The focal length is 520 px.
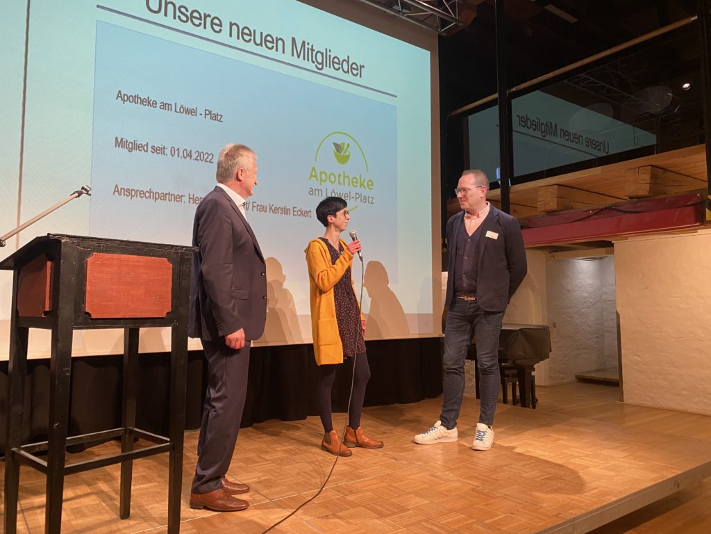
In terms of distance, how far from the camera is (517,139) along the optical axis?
597cm

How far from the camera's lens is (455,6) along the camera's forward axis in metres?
4.22

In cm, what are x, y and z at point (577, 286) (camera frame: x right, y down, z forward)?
(309, 27, 730)

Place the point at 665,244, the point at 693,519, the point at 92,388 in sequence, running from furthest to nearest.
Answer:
the point at 665,244
the point at 92,388
the point at 693,519

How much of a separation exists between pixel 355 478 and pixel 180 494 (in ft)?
2.98

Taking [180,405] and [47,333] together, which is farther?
[47,333]

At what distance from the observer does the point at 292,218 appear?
11.1 ft

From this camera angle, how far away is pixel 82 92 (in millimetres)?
2691

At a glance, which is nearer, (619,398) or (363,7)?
(363,7)

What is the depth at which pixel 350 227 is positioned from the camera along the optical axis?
358cm

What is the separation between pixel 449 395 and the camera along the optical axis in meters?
2.84

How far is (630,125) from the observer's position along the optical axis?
16.6 feet

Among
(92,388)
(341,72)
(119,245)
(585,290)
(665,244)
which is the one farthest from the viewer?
(585,290)

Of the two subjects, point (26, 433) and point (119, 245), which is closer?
point (119, 245)

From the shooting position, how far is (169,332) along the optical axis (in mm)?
2973

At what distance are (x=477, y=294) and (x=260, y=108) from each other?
5.80 feet

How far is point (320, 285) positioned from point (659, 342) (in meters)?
4.40

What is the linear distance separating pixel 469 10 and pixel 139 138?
9.85ft

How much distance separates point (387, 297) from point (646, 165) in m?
2.99

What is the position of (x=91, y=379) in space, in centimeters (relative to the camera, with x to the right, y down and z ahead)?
(-144, 61, 287)

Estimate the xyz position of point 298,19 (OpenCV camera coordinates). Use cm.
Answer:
(-38, -164, 348)

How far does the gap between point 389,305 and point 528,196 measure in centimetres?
320

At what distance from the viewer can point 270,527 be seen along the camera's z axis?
174 centimetres
